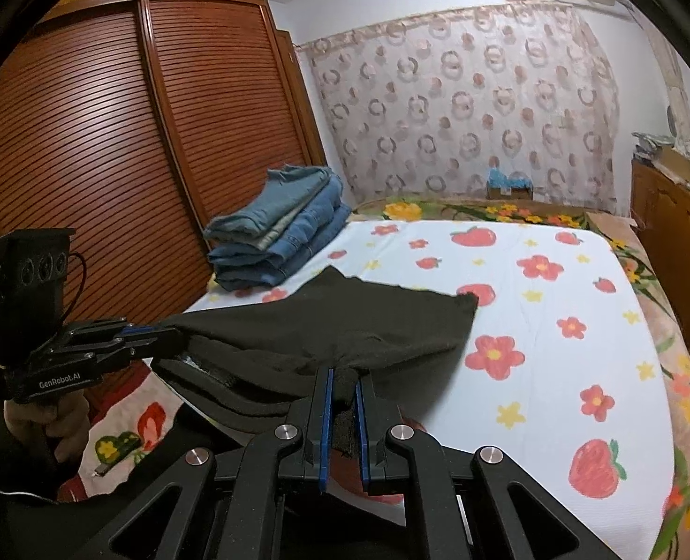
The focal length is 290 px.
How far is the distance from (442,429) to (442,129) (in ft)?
7.127

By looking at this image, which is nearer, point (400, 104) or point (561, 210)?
point (561, 210)

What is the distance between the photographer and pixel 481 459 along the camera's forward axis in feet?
0.193

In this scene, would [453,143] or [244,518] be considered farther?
[453,143]

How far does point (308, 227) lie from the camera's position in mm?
495

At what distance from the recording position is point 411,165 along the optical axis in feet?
7.003

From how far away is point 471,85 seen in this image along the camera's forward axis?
156.8 centimetres

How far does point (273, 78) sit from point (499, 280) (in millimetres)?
1409

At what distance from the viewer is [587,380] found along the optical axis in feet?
0.601

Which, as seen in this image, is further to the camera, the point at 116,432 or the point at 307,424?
the point at 116,432

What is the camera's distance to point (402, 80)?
1778mm

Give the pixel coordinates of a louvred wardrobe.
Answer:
(110,148)

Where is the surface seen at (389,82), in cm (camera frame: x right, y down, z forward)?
(33.7, -151.3, 182.8)

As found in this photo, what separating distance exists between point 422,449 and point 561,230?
1.721 ft

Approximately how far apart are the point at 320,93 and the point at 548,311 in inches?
98.28

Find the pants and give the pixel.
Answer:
(345, 331)

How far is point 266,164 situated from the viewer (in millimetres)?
1204

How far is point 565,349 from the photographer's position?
8.65 inches

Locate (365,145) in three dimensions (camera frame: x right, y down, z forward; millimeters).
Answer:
(166, -1119, 2222)
